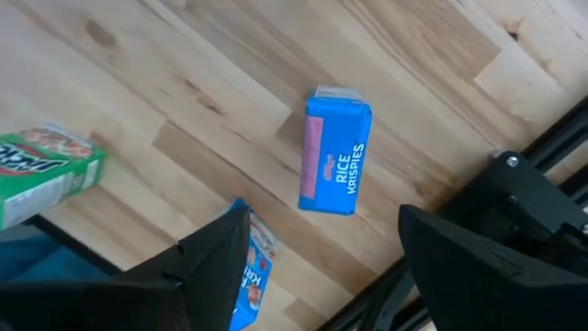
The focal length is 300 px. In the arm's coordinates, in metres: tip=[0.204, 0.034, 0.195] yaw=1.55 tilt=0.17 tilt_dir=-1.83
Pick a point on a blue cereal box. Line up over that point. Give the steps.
Blue cereal box: pixel (337, 119)
Going straight down, the gripper lands at: (337, 155)
Error right in the picture ≈ -0.001 m
Error up in the picture ≈ 0.023 m
Picture right, in the arm's axes = (cos(yaw), sin(yaw)) = (cos(1.55), sin(1.55)) = (0.021, 1.000)
Picture up, in the arm's axes = (-sin(yaw), cos(yaw)) = (-1.000, 0.021)
Move = error right × picture right + error up × picture up = -0.001 × (0.021, 1.000) + 0.023 × (-1.000, 0.021) = (-0.023, -0.001) m
New position = tip + move = (0.204, 0.034) + (-0.023, -0.001) = (0.181, 0.033) m
Length of the move = √((-0.023)² + (-0.001)²) = 0.023 m
Lined up before moving (within 0.02 m)? 0.023 ≥ 0.02, so no
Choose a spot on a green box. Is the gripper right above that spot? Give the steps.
Green box: pixel (51, 162)
Going straight down, the gripper lands at: (337, 155)
Error right in the picture ≈ -0.281 m
Error up in the picture ≈ -0.037 m
Picture right, in the arm's axes = (cos(yaw), sin(yaw)) = (cos(1.55), sin(1.55)) = (0.021, 1.000)
Picture up, in the arm's axes = (-sin(yaw), cos(yaw)) = (-1.000, 0.021)
Move = error right × picture right + error up × picture up = -0.281 × (0.021, 1.000) + (-0.037) × (-1.000, 0.021) = (0.031, -0.282) m
New position = tip + move = (0.204, 0.034) + (0.031, -0.282) = (0.235, -0.248) m
Length of the move = √(0.031² + (-0.282)²) = 0.284 m
Lined up (within 0.02 m)? 0.284 ≥ 0.02, so no
